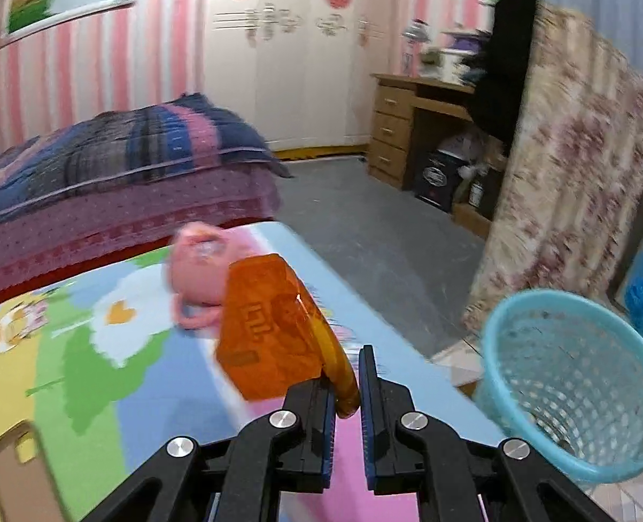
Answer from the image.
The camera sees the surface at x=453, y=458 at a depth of 2.3 inches.
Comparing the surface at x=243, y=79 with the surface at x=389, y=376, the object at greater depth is the surface at x=243, y=79.
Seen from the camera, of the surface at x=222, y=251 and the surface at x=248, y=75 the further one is the surface at x=248, y=75.
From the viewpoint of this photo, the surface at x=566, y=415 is 13.5 inches away.
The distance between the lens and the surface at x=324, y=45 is 85.3 inches.
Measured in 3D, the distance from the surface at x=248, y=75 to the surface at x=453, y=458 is 97.9 inches.
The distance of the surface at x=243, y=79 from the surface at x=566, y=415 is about 97.1 inches.
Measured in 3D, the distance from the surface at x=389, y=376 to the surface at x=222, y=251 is 7.3 inches.
